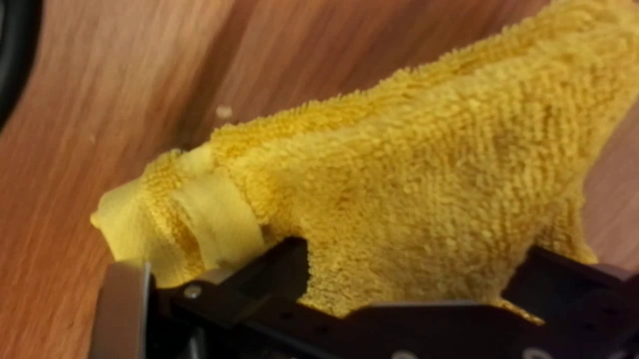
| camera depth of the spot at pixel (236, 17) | 116 mm |
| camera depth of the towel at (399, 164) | 119 mm |
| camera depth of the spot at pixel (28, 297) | 152 mm |
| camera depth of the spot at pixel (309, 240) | 135 mm |
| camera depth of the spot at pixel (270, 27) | 117 mm |
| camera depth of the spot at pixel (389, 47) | 120 mm |
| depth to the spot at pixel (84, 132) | 128 mm |
